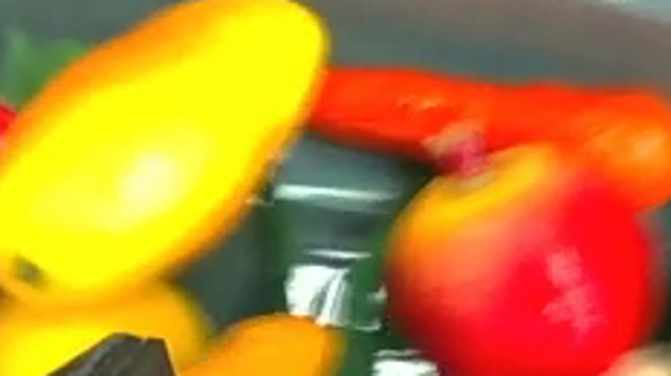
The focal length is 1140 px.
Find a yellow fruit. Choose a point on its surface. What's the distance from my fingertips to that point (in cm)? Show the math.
Where the fingertips would meet: at (436, 368), depth ≈ 14.9 cm
Yellow fruit: at (148, 143), depth ≈ 27.9 cm
Ahead = object depth - fingertip depth = 27.9 - 14.9 = 13.0 cm
Right of the fingertips ≈ -7.4 cm
Down from the fingertips ≈ -3.9 cm
Distance = √(ahead² + right² + down²) = √(13.0² + (-7.4)² + (-3.9)²) = 15.5 cm
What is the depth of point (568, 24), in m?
0.342
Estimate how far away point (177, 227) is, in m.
0.286
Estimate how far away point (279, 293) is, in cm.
36.6
